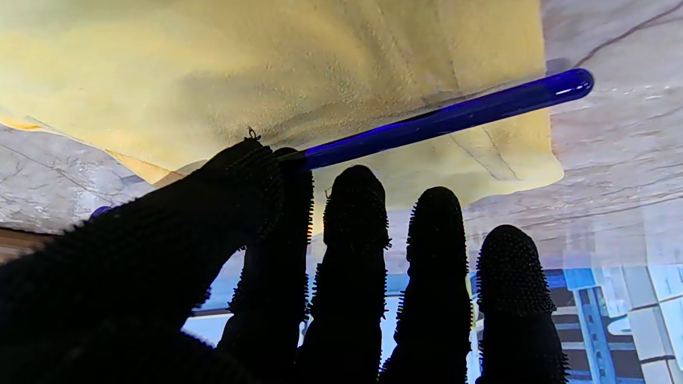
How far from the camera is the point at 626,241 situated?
9.44 inches

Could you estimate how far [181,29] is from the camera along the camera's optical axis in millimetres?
74

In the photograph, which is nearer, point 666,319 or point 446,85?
point 446,85

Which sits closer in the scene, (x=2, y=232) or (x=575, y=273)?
(x=2, y=232)

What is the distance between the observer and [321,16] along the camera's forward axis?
0.070m

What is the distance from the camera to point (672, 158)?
4.76 inches

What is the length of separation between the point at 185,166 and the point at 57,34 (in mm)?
71

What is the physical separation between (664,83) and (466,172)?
0.063 metres

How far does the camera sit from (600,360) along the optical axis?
1.053 ft

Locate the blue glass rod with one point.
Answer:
[448,117]

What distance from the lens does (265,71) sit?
0.086 metres

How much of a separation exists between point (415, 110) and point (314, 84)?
29 millimetres

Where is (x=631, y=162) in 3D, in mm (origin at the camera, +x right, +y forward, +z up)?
(101, 126, 10)

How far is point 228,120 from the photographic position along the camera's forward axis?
0.108 meters

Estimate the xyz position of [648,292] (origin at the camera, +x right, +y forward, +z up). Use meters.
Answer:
(0.278, 0.323, -0.091)

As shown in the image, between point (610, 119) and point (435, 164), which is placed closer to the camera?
point (610, 119)

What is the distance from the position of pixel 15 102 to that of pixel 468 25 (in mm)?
124

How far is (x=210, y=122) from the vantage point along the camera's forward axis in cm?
10.9
